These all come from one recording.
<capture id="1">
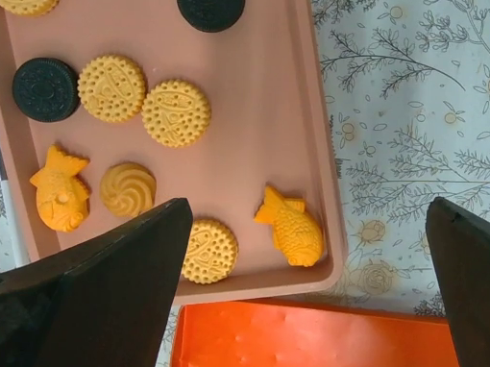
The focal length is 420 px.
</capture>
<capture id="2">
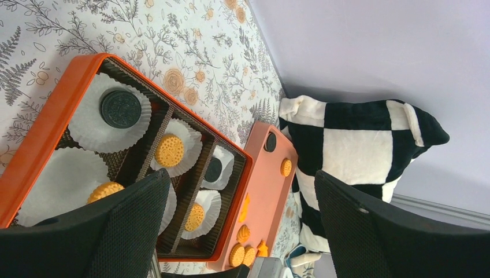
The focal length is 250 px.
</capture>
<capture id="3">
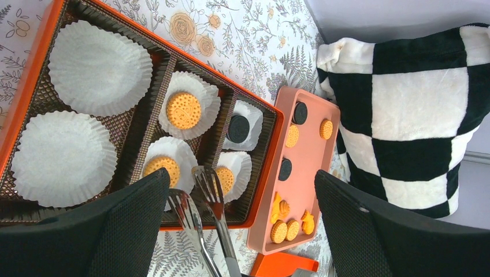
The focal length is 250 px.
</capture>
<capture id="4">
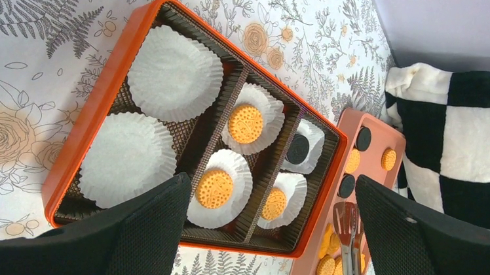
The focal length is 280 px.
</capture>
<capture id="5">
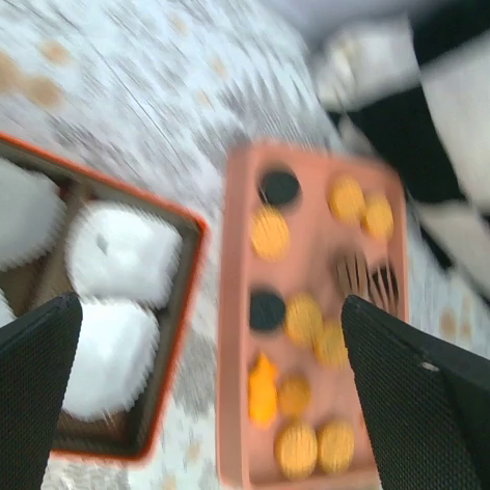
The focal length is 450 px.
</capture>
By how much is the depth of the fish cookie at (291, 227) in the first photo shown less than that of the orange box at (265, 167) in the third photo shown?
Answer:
12 cm
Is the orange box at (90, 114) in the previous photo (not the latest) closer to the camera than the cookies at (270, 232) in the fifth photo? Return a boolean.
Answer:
true
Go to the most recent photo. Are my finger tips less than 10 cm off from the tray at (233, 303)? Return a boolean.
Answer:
false
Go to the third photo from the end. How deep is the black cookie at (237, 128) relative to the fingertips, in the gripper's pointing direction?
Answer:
approximately 19 cm
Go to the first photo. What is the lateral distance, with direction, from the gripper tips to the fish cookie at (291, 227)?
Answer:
1 cm left
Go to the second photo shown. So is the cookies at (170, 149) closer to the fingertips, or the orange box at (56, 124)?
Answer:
the orange box
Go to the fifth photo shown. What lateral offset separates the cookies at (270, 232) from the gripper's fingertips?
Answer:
5 cm right
